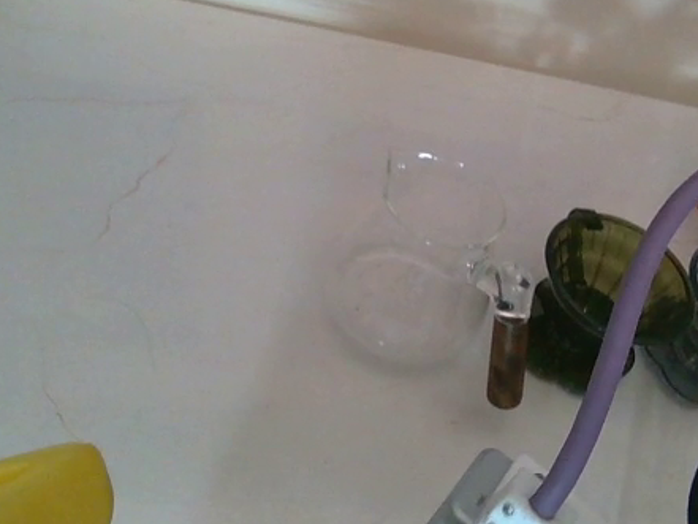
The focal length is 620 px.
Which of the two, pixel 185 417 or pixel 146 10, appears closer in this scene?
pixel 185 417

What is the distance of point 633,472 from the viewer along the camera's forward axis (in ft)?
1.293

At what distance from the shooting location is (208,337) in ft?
1.327

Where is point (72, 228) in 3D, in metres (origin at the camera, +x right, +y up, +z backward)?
(-0.186, 0.023, -0.438)

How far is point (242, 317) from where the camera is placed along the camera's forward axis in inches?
16.46

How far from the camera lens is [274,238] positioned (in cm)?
46.3

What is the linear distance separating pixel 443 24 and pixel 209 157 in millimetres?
308

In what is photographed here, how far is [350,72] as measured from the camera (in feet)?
1.991

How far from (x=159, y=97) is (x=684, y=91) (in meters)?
0.591

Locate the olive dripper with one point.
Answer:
[608, 280]

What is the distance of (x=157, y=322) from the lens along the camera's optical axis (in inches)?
15.97

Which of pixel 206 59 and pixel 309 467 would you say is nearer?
pixel 309 467

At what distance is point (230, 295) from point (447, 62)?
0.371m

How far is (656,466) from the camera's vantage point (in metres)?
0.400

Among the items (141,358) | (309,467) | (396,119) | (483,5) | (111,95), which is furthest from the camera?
(483,5)

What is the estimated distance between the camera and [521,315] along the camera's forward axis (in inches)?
13.50

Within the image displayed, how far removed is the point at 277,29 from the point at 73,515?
23.74 inches

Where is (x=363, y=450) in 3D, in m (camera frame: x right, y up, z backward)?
(0.009, -0.112, -0.376)
